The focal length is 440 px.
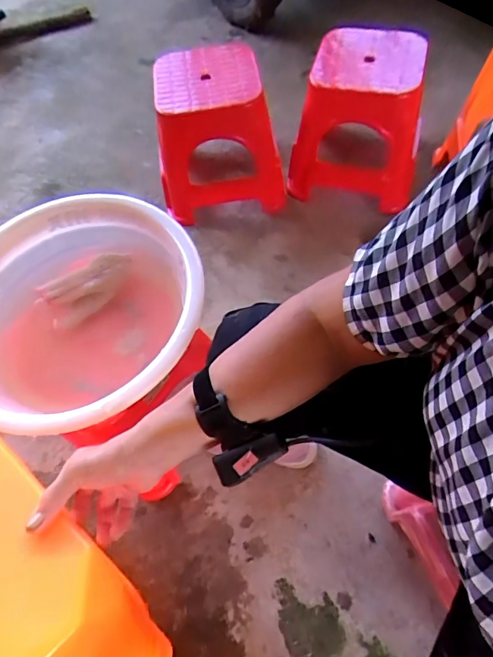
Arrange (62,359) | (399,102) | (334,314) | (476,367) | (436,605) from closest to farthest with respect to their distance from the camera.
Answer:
1. (476,367)
2. (334,314)
3. (62,359)
4. (436,605)
5. (399,102)

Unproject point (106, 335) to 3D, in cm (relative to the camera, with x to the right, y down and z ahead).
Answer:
(-23.2, 1.2, 72.3)

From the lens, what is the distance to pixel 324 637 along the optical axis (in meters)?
0.765

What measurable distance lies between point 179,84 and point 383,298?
3.370 feet

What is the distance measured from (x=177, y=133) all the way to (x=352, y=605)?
1.091m

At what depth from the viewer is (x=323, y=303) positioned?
41.0cm

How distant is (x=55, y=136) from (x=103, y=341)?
3.809 feet

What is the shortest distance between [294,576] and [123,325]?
22.04 inches

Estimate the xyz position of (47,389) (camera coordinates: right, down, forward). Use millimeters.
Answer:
(-306, 94, 670)

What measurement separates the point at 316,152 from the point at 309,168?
0.171 feet

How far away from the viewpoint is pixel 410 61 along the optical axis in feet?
3.462

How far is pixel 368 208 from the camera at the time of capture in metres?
1.236

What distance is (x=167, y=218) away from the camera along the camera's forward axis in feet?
2.196

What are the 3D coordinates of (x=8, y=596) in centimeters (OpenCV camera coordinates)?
(-20.7, 23.4, 38.0)

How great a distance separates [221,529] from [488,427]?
2.280 ft

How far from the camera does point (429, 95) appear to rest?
139.7 cm

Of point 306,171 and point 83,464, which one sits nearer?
point 83,464

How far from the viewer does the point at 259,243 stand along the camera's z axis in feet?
4.000

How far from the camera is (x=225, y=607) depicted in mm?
797

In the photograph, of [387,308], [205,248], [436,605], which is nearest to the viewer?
[387,308]

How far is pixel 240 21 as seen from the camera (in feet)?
6.277

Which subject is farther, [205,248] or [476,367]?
[205,248]

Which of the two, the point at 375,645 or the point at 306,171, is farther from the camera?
the point at 306,171
